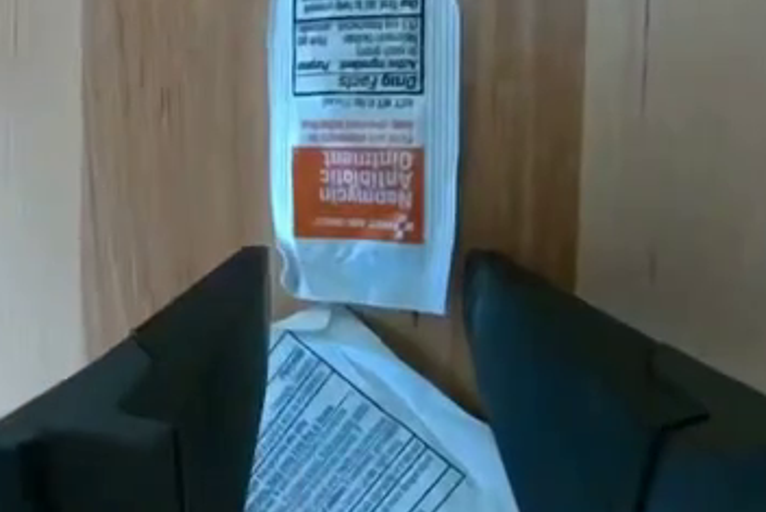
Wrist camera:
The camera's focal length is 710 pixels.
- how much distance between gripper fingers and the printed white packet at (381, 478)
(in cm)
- 3.1 cm away.
